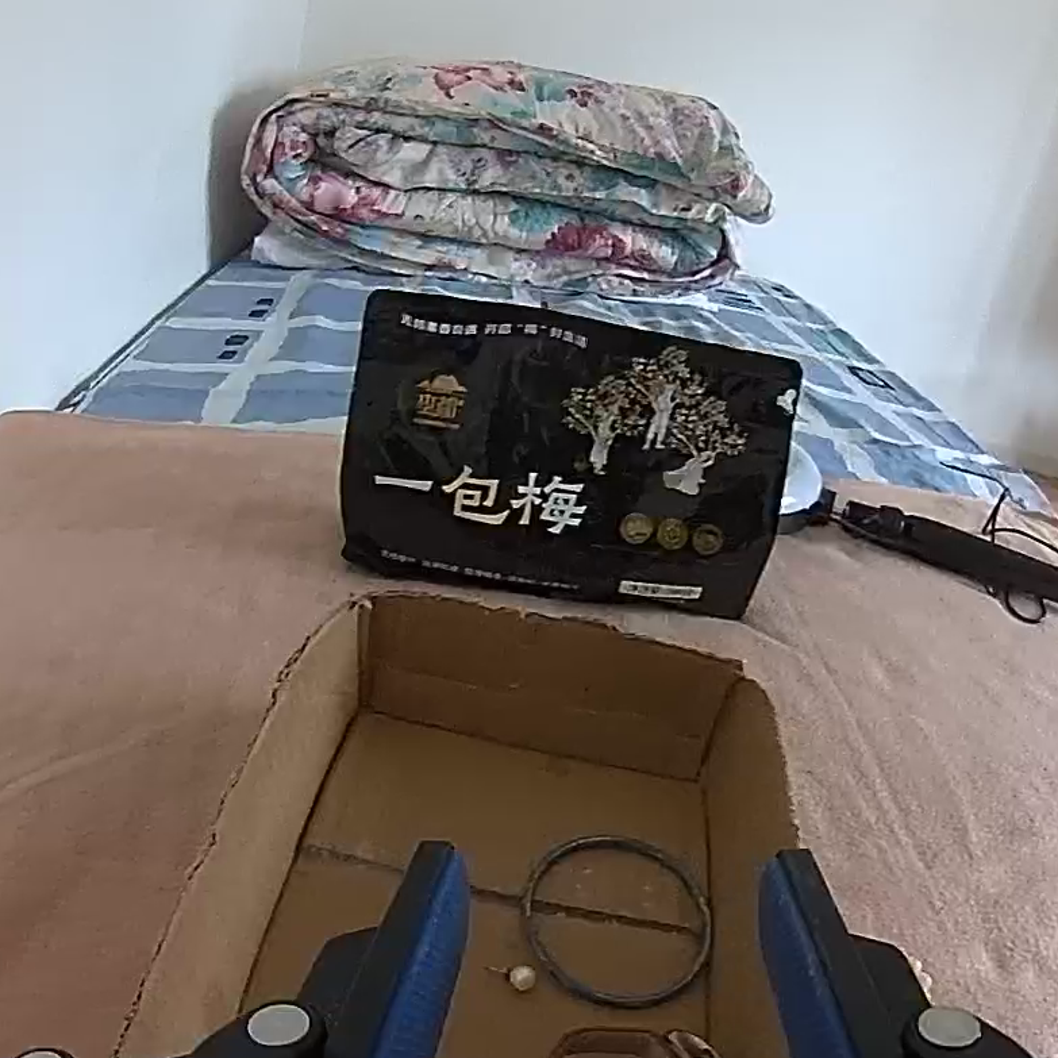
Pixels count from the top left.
**Question:** From this view, does the black snack bag at (x=519, y=446) appear narrower than 8.5cm? Answer in JSON.
**Answer:** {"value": false}

**Question:** On the screen, to get to the black snack bag at (x=519, y=446), which vertical direction does the cardboard box at (x=504, y=733) need to take? Answer in JSON.
**Answer:** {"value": "up"}

